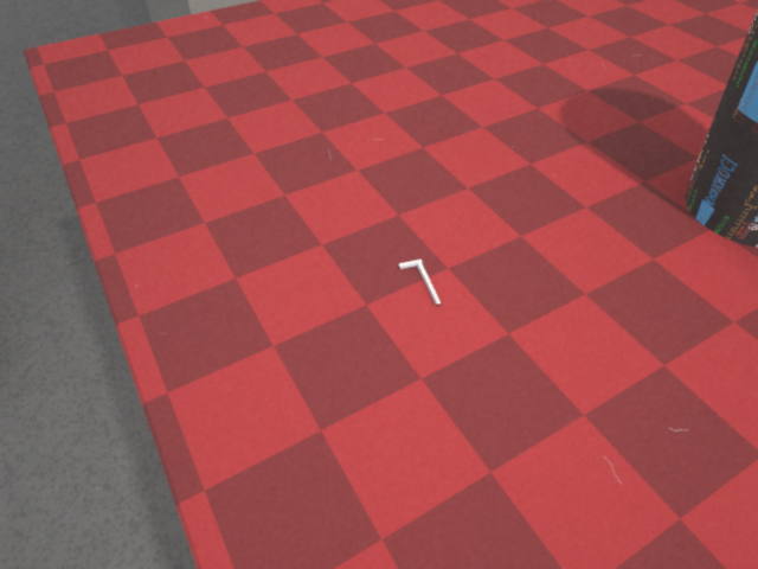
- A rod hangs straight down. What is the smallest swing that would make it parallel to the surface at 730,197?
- 6°
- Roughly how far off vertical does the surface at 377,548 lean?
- 90°
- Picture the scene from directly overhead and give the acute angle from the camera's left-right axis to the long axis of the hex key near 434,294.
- 74°
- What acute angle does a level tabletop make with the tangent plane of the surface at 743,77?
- 86°
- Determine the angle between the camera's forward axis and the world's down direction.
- 42°
